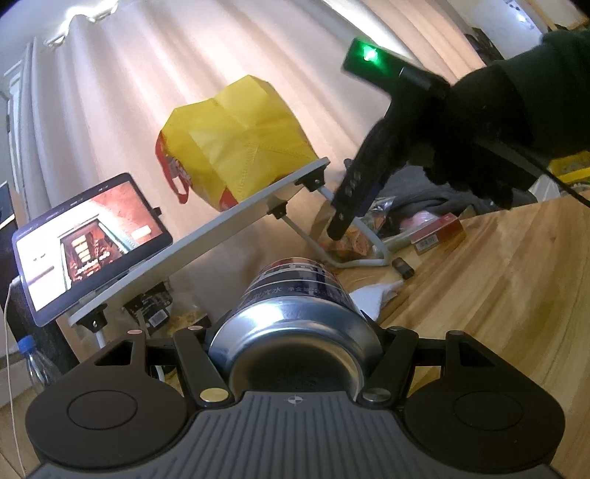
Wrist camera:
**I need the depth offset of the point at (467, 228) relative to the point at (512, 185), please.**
The point at (467, 228) is 19.9 centimeters farther back.

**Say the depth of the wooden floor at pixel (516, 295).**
That's 17.6 centimeters.

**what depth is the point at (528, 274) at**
It's roughly 18.3 centimeters from the lens.

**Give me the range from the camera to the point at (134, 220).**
Roughly 36.8 centimeters.

